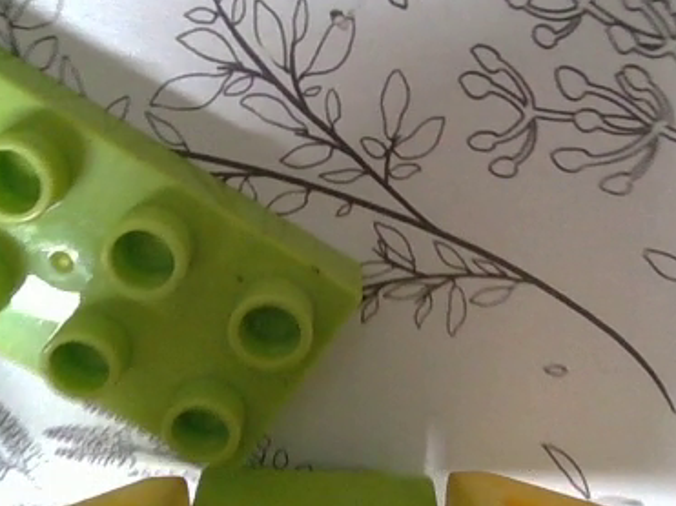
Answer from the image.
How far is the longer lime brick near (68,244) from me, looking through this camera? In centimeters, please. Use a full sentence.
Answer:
From the lens, the longer lime brick near (68,244) is about 8 centimetres away.
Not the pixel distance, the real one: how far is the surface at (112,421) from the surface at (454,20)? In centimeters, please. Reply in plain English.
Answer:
Straight-line distance, the surface at (112,421) to the surface at (454,20): 7 centimetres.
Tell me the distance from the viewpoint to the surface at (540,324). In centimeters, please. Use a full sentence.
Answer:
Along the camera's viewing axis, the surface at (540,324) is 9 centimetres out.
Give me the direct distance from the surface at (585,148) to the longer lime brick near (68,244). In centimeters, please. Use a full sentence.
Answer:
The direct distance between the surface at (585,148) and the longer lime brick near (68,244) works out to 6 centimetres.
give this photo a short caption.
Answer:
a lime toy brick resting on a leafy botanical print.
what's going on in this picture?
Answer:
a shiny lime green toy brick with round hollow studs lies on a white surface printed with dark leafy branches, with yellow gripper tips and something green between them at the bottom edge.
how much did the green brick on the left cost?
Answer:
can't tell from the photo
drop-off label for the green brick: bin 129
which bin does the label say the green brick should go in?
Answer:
bin 129
